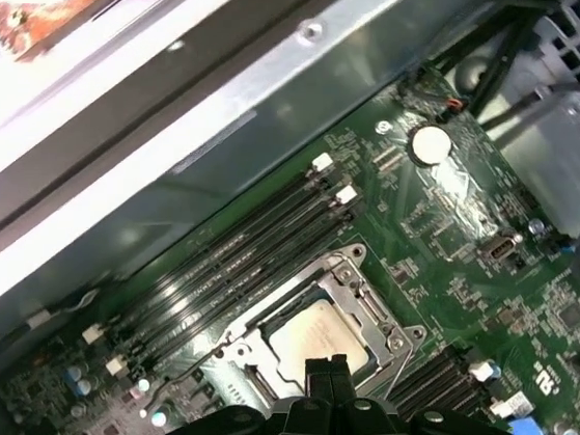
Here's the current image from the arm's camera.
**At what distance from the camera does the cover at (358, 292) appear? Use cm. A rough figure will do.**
about 22 centimetres

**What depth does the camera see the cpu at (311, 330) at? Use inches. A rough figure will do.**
about 9 inches

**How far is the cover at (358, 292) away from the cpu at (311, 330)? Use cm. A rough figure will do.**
about 3 centimetres

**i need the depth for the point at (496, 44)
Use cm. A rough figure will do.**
about 24 centimetres

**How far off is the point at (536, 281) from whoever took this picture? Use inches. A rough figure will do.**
about 9 inches

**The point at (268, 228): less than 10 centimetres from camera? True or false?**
false

